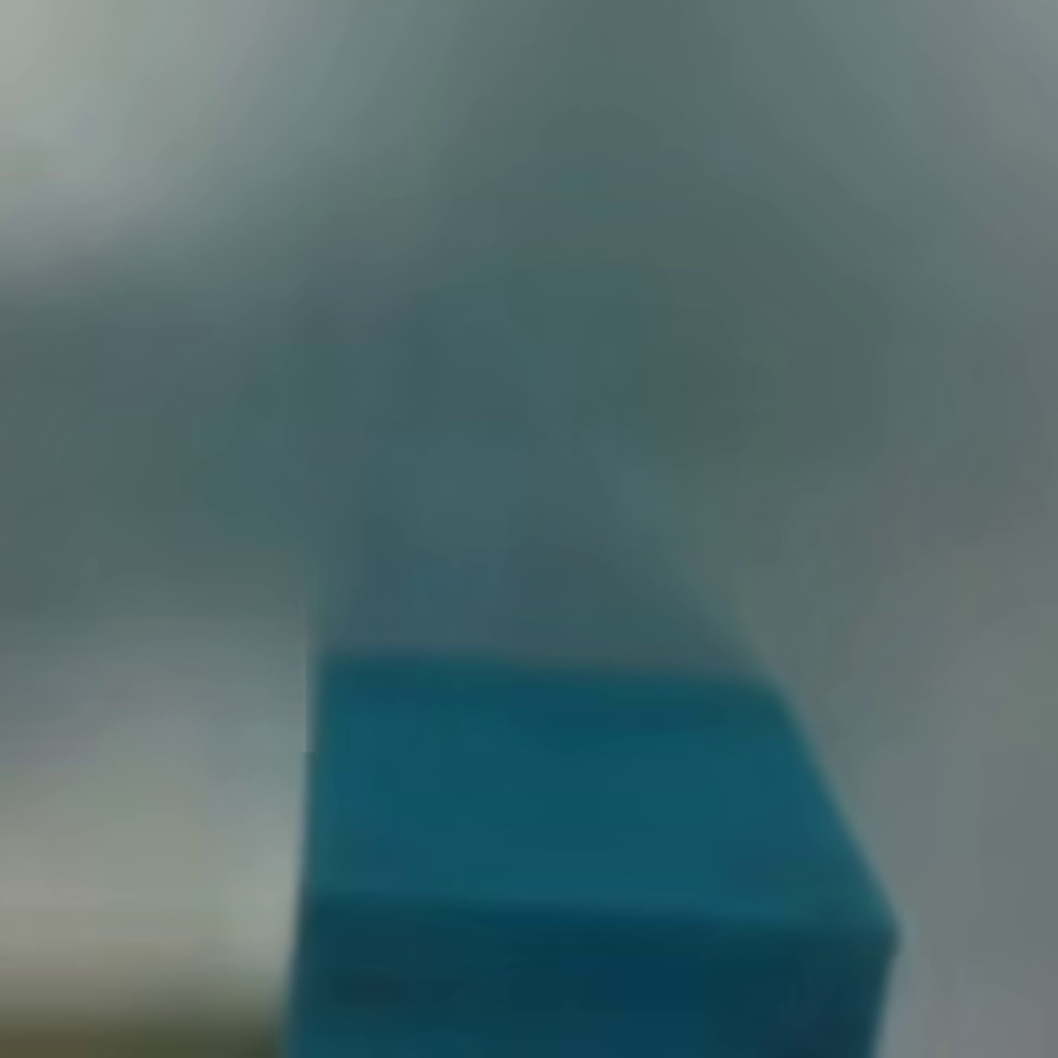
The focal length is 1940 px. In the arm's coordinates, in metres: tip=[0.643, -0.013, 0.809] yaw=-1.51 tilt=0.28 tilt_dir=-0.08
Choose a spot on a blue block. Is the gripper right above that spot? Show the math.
Blue block: at (568, 922)
Spot straight below the gripper: (511, 602)
Error right in the picture ≈ 0.002 m
Error up in the picture ≈ -0.013 m
Picture right, in the arm's axes = (cos(yaw), sin(yaw)) = (cos(-1.51), sin(-1.51)) = (0.061, -0.998)
Picture up, in the arm's axes = (-sin(yaw), cos(yaw)) = (0.998, 0.061)
Move = error right × picture right + error up × picture up = 0.002 × (0.061, -0.998) + (-0.013) × (0.998, 0.061) = (-0.013, -0.003) m
Target = tip + move = (0.643, -0.013) + (-0.013, -0.003) = (0.630, -0.016) m
Length of the move = √((-0.013)² + (-0.003)²) = 0.013 m
Lined up (within 0.02 m)? 0.013 < 0.02, so yes
